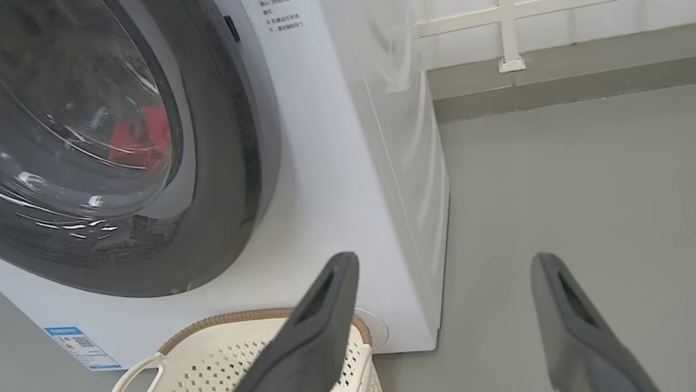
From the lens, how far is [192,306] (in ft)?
2.161

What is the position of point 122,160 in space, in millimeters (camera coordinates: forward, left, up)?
(585, 268, 41)

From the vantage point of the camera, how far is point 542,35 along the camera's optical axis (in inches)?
54.00

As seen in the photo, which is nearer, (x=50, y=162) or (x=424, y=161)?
(x=50, y=162)

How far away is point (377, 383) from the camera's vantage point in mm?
529

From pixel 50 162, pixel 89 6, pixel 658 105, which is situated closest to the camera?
pixel 89 6

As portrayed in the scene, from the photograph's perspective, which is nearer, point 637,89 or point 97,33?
point 97,33

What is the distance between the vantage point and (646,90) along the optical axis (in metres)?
1.099

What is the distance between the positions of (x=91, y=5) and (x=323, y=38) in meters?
0.222

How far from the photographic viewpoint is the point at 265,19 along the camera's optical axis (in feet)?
1.311

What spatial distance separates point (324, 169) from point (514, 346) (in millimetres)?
386

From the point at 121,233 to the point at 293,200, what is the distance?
0.704 feet

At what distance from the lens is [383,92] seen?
52.5 cm

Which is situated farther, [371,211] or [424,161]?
[424,161]

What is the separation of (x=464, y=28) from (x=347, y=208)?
3.426 ft

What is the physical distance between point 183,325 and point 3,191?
27.9 centimetres

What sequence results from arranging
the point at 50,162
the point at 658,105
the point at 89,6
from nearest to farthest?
the point at 89,6
the point at 50,162
the point at 658,105

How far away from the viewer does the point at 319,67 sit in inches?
16.16

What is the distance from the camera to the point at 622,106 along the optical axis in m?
1.077

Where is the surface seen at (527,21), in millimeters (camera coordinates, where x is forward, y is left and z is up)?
(1368, -579, 569)

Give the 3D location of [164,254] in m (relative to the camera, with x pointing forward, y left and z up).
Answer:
(0.530, 0.204, -0.068)

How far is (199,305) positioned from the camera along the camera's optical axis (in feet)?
2.143

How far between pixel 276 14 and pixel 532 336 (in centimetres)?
53.1
